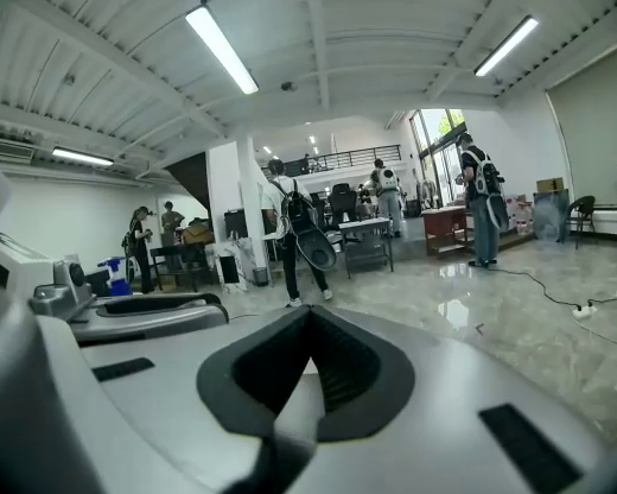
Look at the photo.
1. Given 2 meters, is the spot at pixel (343, 195) nearer the camera than that?
(A) Yes (B) No
B
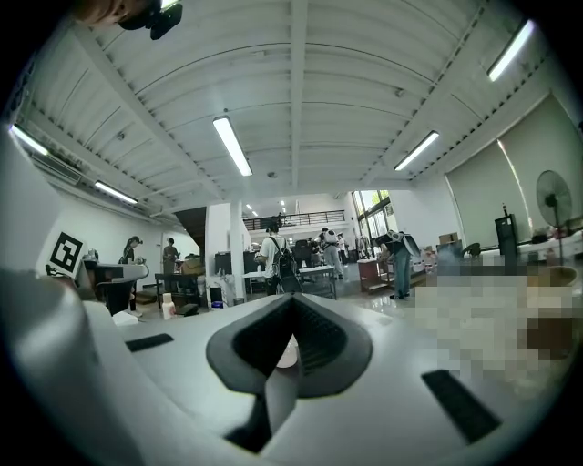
2. Given 1 meter, is the spot at pixel (373, 128) nearer the camera than that?
(A) Yes (B) No
B
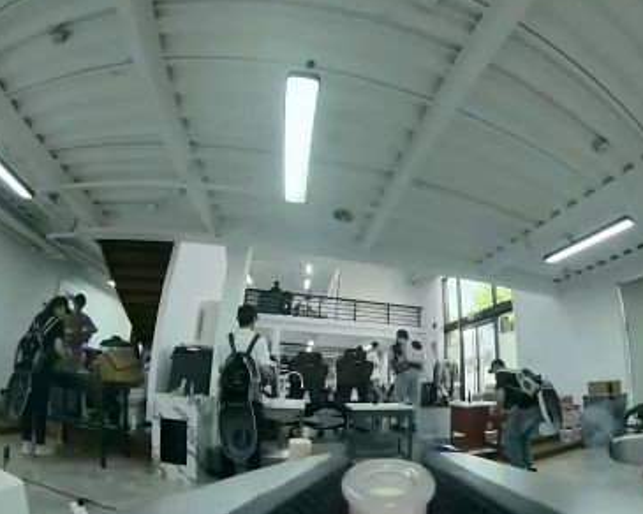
3. Given 6.1 meters, is the spot at pixel (425, 444) nearer the camera than that?
(A) No (B) Yes
B
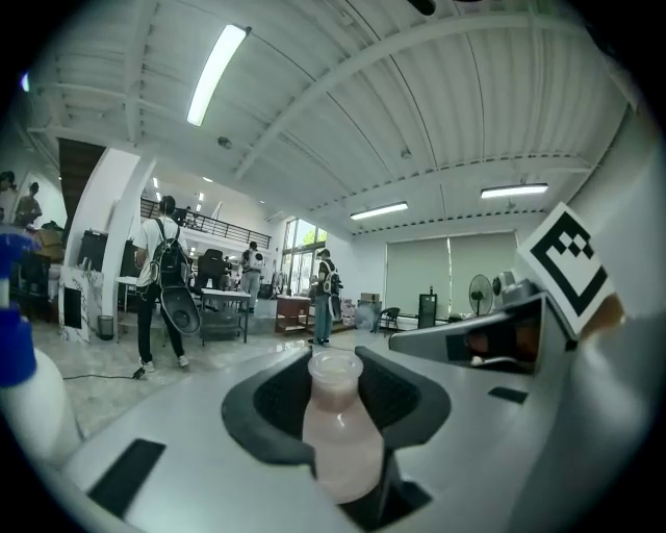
4. Given 1.7 meters, is the spot at pixel (423, 239) nearer the camera than that?
(A) Yes (B) No
B
